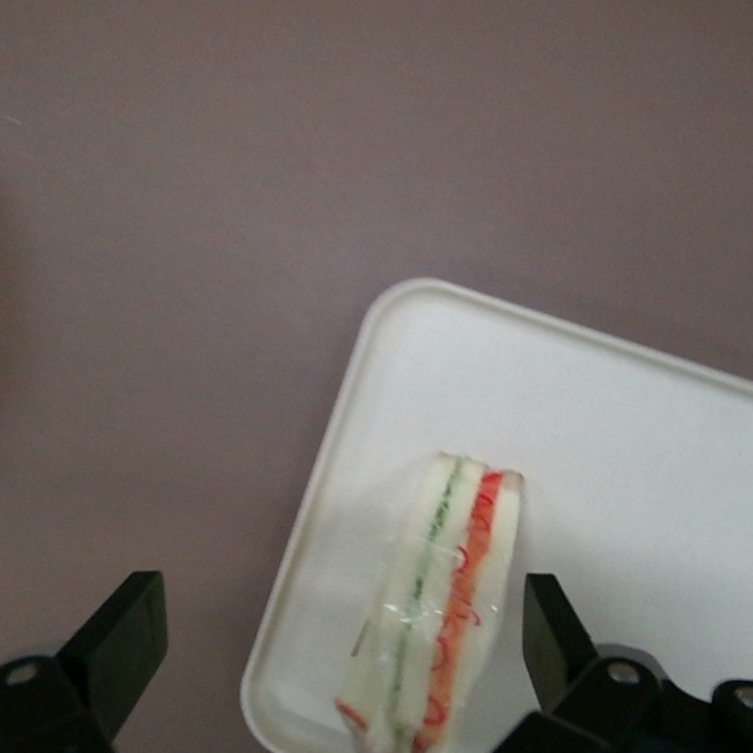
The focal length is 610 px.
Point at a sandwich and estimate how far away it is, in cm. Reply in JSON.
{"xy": [438, 613], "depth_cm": 26.5}
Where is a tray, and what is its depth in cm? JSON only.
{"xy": [645, 473], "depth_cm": 31.4}
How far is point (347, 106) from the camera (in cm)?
33.6
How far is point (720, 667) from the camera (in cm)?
30.8
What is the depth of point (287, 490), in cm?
33.4
